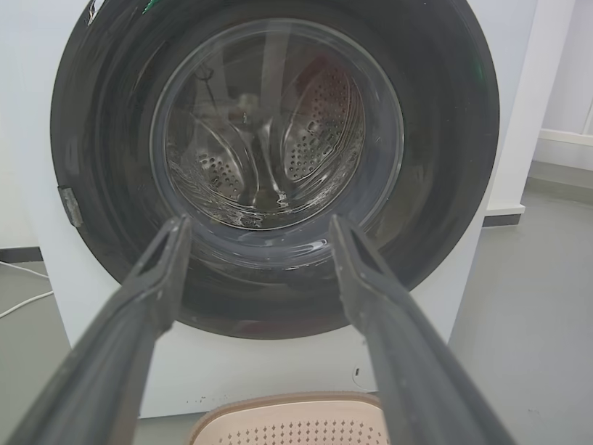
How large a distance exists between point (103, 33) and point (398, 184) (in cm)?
36.4

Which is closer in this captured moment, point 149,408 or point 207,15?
point 207,15

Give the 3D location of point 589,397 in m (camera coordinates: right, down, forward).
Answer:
(0.564, 0.338, 0.724)

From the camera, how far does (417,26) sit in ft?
1.161

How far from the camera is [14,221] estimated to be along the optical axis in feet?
3.200

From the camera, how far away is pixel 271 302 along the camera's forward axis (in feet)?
1.601

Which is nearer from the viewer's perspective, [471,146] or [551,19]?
[471,146]

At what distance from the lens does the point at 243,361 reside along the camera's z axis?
579 mm

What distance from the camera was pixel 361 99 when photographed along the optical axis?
1.448ft

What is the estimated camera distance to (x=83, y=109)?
1.122 feet

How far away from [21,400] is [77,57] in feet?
2.245

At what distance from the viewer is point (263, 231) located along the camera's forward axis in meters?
0.528

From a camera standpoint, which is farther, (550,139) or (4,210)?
(550,139)

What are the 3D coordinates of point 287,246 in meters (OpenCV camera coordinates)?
(-0.015, 0.034, 0.520)

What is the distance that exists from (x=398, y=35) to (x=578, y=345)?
0.854 metres

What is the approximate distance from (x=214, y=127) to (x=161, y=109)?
7.4cm

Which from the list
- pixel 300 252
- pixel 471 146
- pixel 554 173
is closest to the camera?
pixel 471 146

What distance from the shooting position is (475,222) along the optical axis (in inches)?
21.09

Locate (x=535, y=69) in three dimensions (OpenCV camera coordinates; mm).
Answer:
(718, -463, 1090)

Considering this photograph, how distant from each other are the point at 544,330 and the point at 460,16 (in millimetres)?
819

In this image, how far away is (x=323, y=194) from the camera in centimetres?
52.1

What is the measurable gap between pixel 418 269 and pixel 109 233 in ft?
1.277

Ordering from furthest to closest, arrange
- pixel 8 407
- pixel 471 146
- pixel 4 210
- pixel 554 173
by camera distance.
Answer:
pixel 554 173, pixel 4 210, pixel 8 407, pixel 471 146
